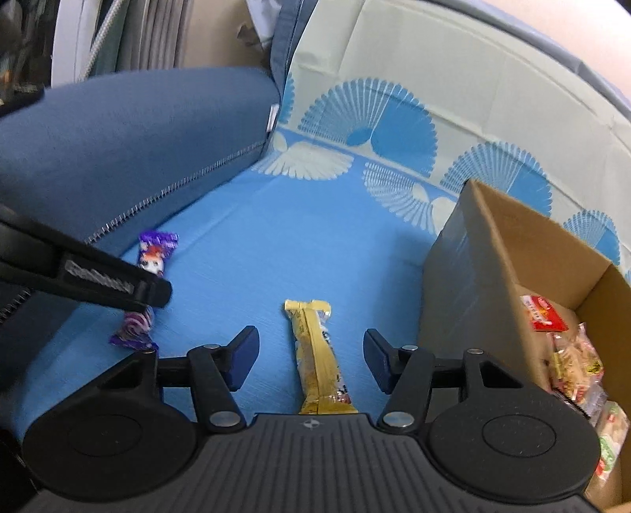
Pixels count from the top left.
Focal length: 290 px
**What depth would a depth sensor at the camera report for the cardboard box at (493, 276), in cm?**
15.5 cm

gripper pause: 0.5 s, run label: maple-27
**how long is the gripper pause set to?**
the gripper pause is set to 0.5 s.

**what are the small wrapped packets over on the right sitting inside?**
a cardboard box

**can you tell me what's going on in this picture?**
a black two-fingered gripper is over a blue fabric-covered seat with a couple of wrapped snacks lying on it and an open cardboard box of more packets on the right.

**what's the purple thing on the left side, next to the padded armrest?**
a wrapped candy or snack

